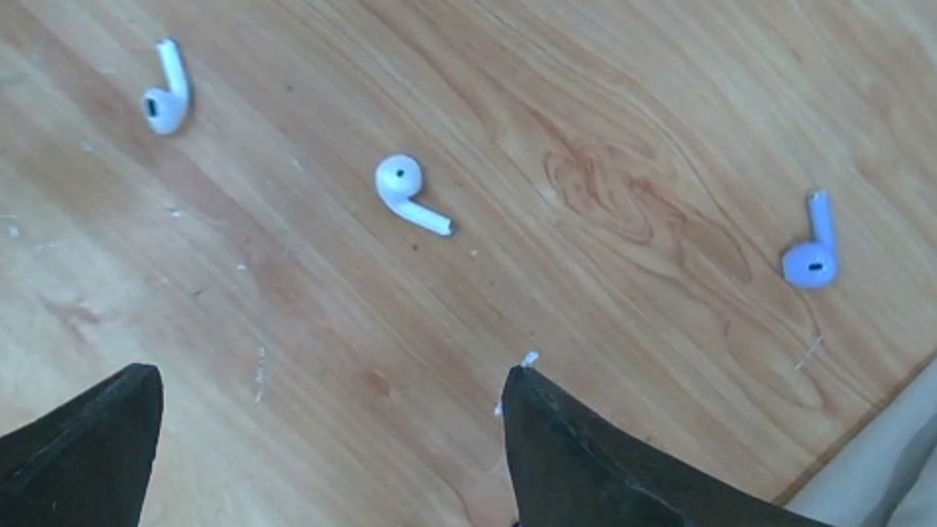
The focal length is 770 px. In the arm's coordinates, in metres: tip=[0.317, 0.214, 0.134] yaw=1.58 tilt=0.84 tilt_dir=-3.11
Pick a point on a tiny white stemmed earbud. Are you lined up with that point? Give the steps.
Tiny white stemmed earbud: pixel (164, 105)
Going straight down, the gripper lands at: (352, 332)
Error right in the picture: about -0.062 m
Error up in the picture: about 0.078 m
Picture right, in the arm's axes = (cos(yaw), sin(yaw)) = (cos(1.58), sin(1.58)) = (-0.009, 1.000)
Picture up, in the arm's axes = (-sin(yaw), cos(yaw)) = (-1.000, -0.009)
Move = error right * picture right + error up * picture up = -0.062 * (-0.009, 1.000) + 0.078 * (-1.000, -0.009) = (-0.077, -0.063) m
Target = tip + move = (0.317, 0.214) + (-0.077, -0.063) = (0.240, 0.151) m
Length of the move = sqrt((-0.077)^2 + (-0.063)^2) = 0.099 m
Lined up (within 0.02 m)? 0.099 >= 0.02, so no
